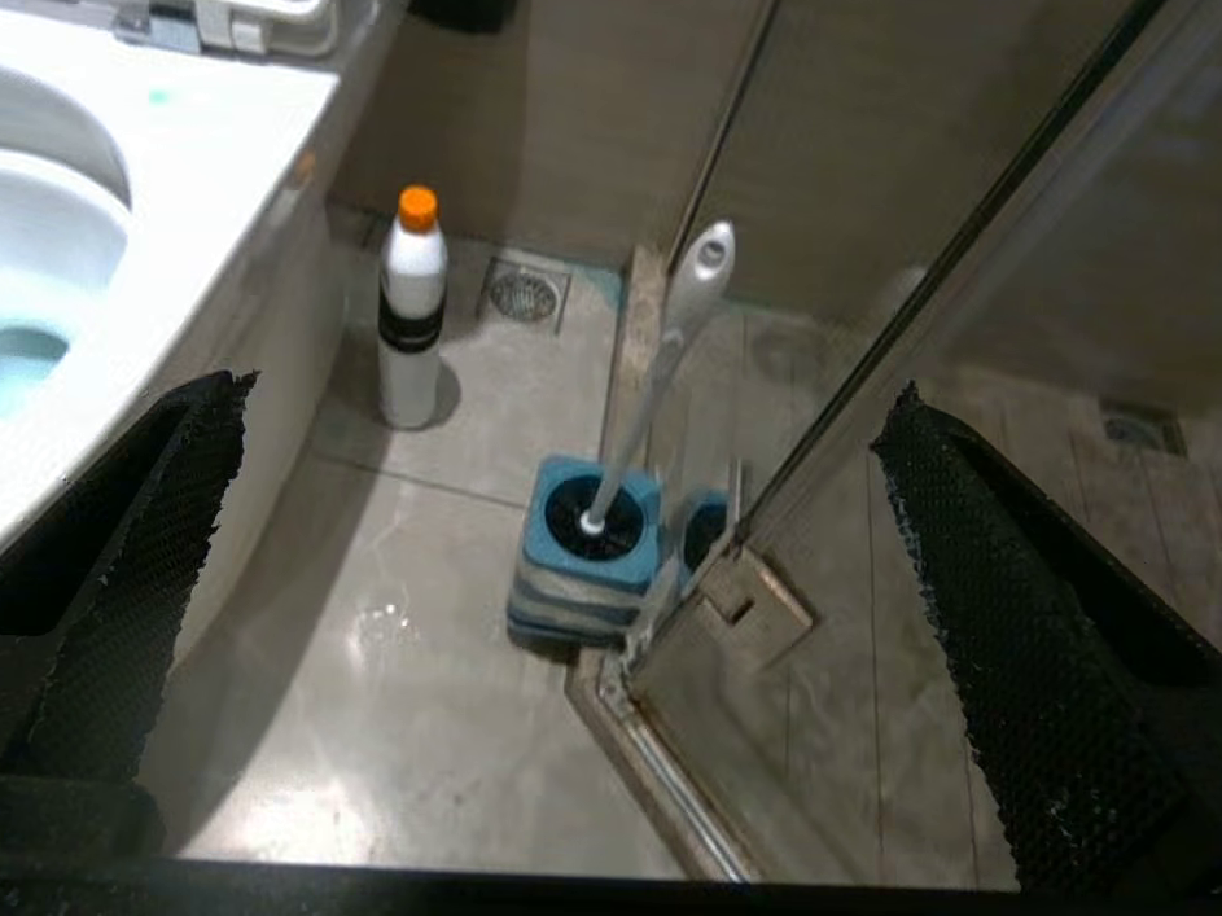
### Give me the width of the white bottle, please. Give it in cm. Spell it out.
Six centimetres

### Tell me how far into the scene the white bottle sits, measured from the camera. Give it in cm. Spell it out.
Seventy centimetres

